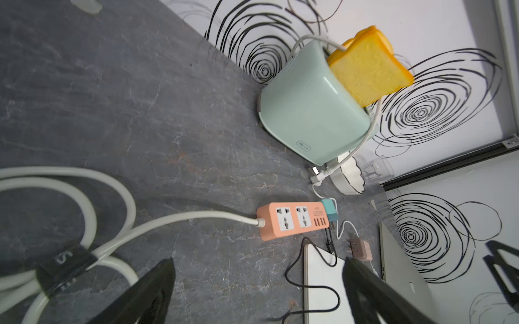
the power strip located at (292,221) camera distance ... 11.7 in
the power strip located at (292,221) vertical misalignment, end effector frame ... down by 4.9 in
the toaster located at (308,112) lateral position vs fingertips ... right by 3.7 in
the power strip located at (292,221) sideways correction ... right by 2.2 in
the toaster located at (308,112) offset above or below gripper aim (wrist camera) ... up by 0.7 in
